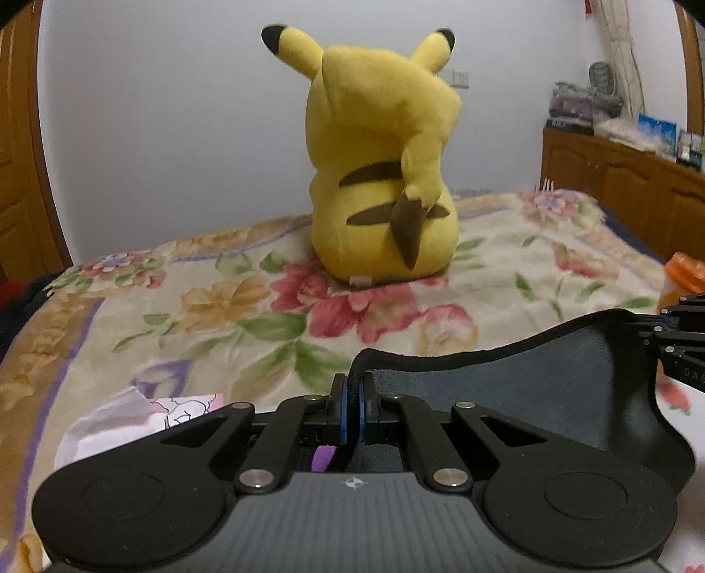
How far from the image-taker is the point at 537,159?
155.2 cm

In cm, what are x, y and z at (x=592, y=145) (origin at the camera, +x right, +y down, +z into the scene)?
(113.9, -69.6, 115.7)

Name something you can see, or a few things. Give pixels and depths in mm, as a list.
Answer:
- towel [552, 379]: 199 mm
- plush [379, 176]: 431 mm
- bed [132, 318]: 422 mm

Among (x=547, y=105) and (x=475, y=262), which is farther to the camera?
(x=547, y=105)

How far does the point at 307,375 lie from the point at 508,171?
1.69 meters

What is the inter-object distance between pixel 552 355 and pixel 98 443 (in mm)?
318

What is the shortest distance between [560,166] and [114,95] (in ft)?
7.18

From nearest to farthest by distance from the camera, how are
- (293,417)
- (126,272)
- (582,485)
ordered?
1. (582,485)
2. (293,417)
3. (126,272)

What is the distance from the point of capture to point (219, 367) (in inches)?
13.66

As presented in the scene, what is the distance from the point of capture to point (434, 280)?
47.0 centimetres

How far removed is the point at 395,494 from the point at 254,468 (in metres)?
0.03

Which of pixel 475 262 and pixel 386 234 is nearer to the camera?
pixel 386 234

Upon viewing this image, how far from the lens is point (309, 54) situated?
1.450 ft

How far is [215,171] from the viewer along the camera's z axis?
4.158 ft

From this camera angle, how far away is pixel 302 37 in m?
0.44

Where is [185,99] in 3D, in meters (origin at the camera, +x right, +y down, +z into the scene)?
(-0.695, -0.789, 1.081)

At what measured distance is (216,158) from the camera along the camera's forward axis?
4.075 ft

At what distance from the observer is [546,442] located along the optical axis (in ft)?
0.21
